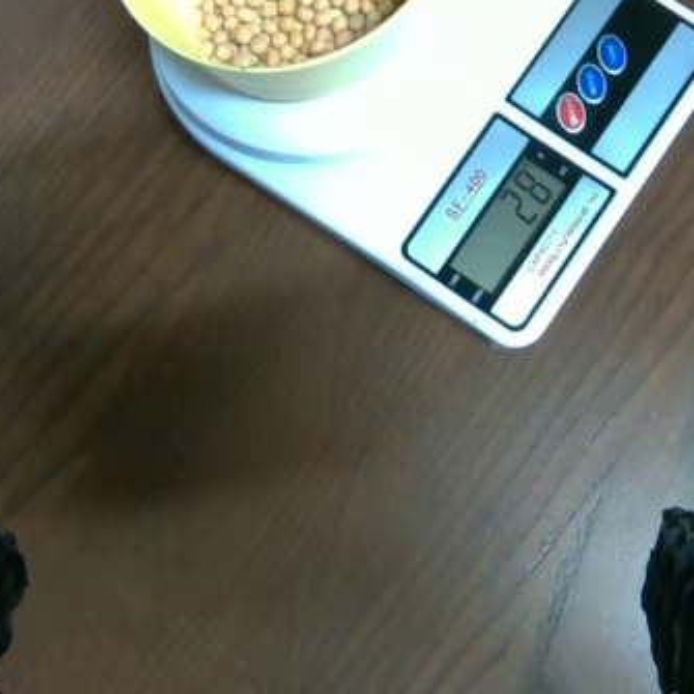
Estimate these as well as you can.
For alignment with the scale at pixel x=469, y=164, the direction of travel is right.
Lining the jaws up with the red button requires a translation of 9 cm right and 3 cm up.
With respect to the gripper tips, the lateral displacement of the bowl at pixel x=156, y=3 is 6 cm left.
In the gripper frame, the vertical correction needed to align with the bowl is 7 cm up.
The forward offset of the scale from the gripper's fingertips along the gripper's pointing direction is 19 cm.
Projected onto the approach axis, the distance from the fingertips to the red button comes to 20 cm.
